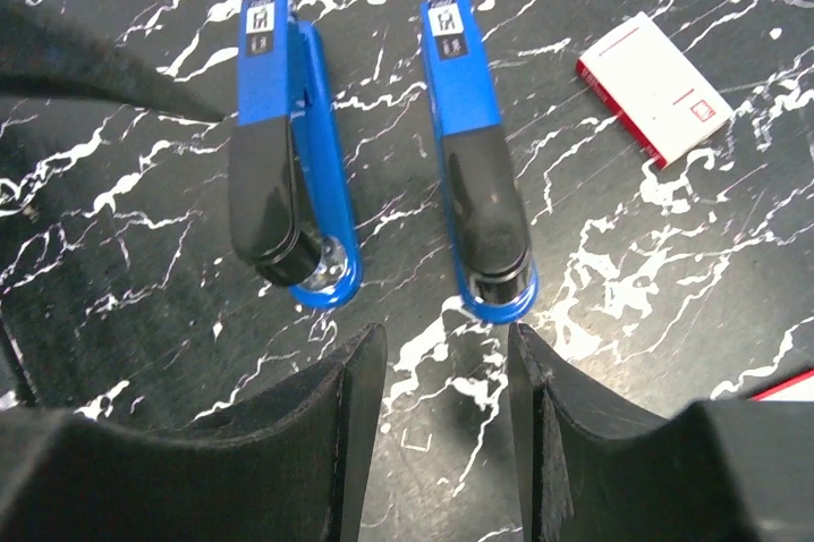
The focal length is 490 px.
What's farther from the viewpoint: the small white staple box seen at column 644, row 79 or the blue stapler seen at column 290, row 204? The small white staple box is further.
